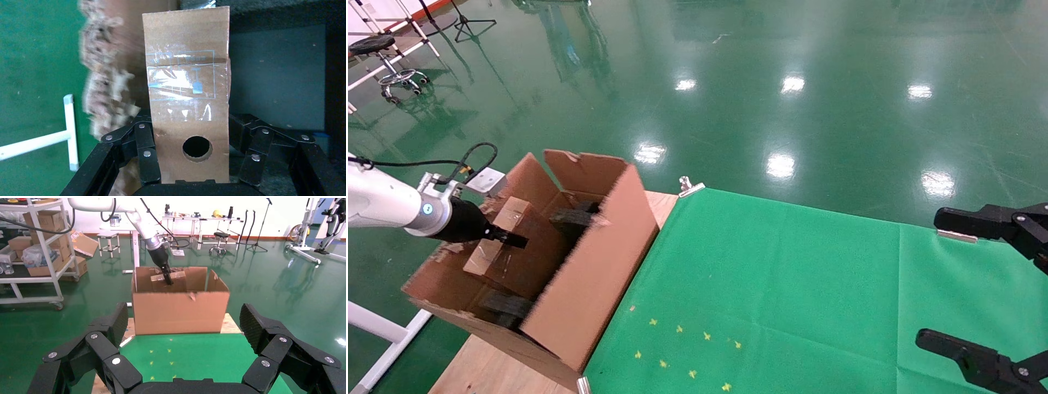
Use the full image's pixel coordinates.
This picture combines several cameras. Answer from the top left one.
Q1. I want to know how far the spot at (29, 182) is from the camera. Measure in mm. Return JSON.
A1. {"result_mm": 448}

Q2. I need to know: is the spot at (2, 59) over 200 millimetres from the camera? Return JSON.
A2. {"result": true}

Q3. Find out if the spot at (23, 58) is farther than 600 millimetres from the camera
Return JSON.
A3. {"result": false}

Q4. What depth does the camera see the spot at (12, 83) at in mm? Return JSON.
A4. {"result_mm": 415}

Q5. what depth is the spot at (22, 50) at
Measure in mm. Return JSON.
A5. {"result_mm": 399}

